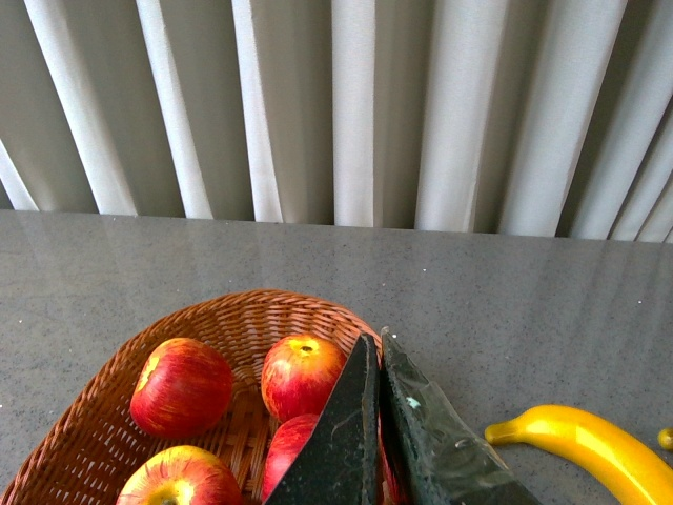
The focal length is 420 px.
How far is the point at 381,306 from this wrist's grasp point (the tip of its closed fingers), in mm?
404

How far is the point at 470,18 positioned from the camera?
0.487 m

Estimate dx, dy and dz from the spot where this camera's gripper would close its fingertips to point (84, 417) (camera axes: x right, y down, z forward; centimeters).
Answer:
(-18.9, 9.2, 19.6)

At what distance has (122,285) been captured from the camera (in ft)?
1.796

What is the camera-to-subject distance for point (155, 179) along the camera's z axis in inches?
27.86

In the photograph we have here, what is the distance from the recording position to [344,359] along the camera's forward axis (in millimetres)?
328

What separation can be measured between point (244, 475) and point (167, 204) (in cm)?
54.8

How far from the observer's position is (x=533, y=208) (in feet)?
2.051

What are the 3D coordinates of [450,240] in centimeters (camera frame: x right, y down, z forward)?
(17.5, -2.9, 64.1)

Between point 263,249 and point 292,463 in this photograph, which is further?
point 263,249

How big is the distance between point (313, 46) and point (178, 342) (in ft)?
1.424

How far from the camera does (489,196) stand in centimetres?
65.3

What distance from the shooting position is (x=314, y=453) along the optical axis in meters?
0.063

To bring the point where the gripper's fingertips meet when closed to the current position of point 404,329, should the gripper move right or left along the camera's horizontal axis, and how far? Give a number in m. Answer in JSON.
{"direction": "right", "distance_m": 0.067}

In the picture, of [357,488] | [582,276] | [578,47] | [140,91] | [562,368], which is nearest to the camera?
[357,488]

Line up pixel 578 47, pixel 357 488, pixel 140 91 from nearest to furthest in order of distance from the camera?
1. pixel 357 488
2. pixel 578 47
3. pixel 140 91

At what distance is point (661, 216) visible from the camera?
60.7 cm

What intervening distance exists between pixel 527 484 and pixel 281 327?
0.242 metres

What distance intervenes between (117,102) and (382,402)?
0.680m

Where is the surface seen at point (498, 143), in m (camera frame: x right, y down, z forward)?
(0.235, -0.167, 0.604)

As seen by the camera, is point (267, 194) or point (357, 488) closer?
point (357, 488)

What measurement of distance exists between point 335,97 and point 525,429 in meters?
0.454

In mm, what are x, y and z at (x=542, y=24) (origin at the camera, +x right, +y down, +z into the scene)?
(256, -291, 516)

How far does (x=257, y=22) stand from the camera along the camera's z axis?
503 mm

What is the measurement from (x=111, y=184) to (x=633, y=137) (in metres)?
0.770

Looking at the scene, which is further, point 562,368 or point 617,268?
point 617,268

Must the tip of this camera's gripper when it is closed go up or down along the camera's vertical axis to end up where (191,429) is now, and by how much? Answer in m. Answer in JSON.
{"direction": "down", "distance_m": 0.102}
